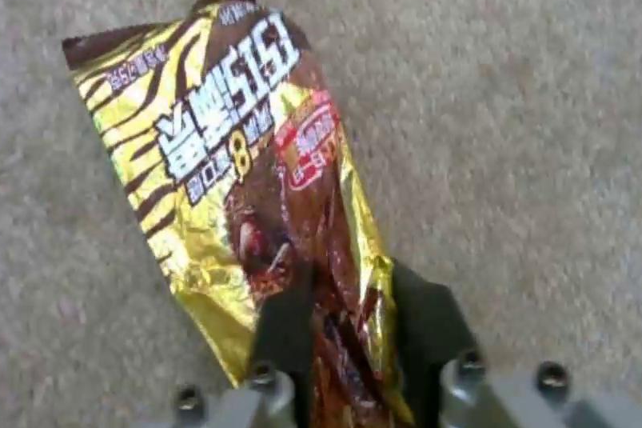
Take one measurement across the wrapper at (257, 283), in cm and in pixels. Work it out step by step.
Real size: about 5.8 cm
Edges: (190, 314), (375, 229)
Size in pixels = sqrt((375 - 190)^2 + (314 - 229)^2) = 204 px
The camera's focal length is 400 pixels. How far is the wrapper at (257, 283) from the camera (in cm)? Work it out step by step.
Depth = focal length * real size / size in pixels = 400 * 5.8 / 204 = 11.4 cm
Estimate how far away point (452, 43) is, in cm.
16.3
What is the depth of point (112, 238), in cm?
12.5
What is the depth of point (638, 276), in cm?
14.3
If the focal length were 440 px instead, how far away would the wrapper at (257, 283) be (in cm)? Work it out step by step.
Depth = focal length * real size / size in pixels = 440 * 5.8 / 204 = 12.5 cm
